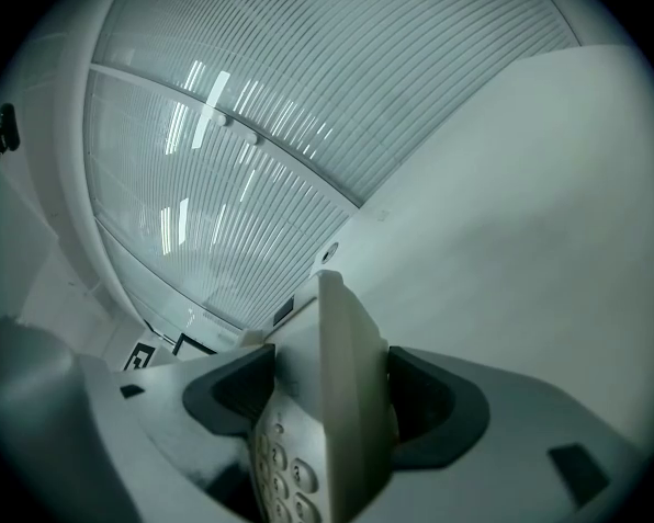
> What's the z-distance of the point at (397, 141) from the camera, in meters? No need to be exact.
roughly 0.33m
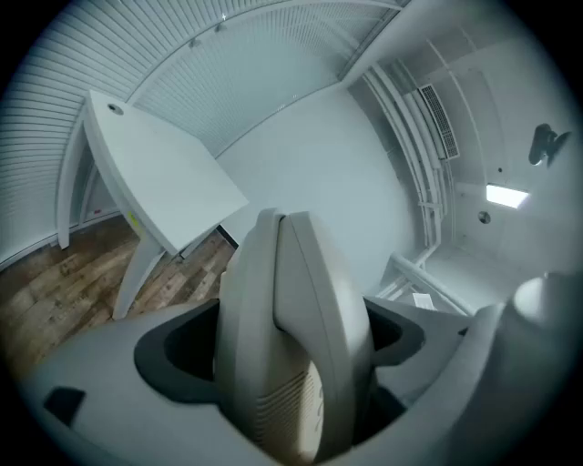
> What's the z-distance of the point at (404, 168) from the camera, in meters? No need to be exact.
roughly 1.57m
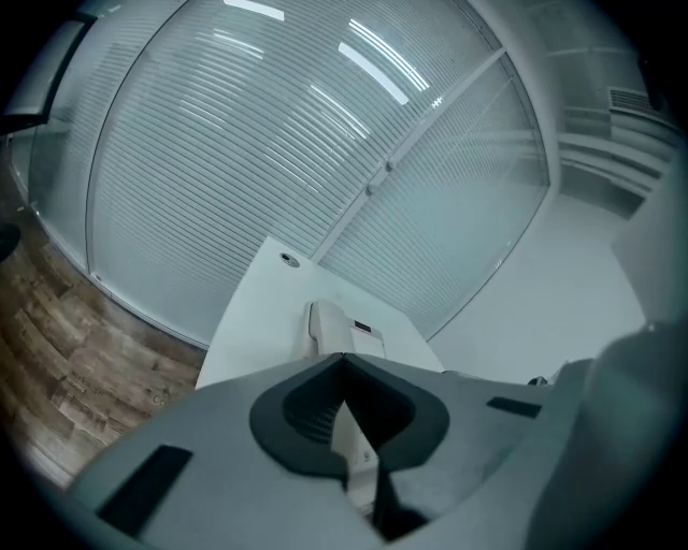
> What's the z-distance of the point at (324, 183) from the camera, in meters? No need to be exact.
roughly 0.48m
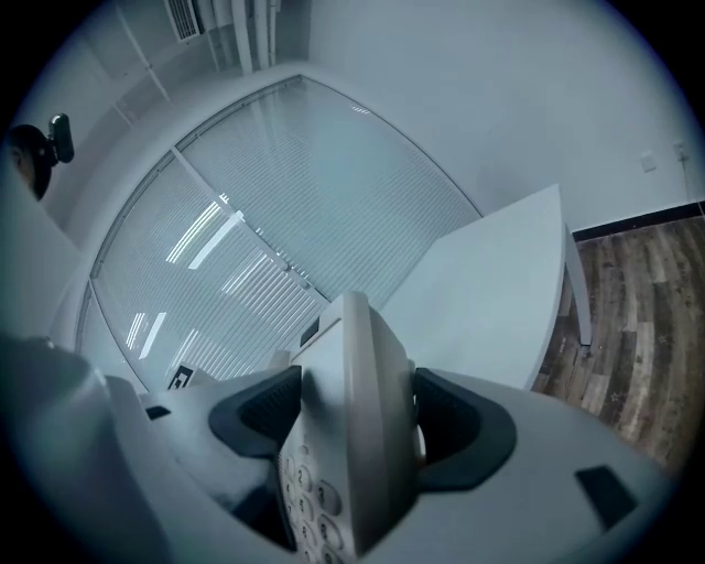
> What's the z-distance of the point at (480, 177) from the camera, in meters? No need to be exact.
roughly 0.74m
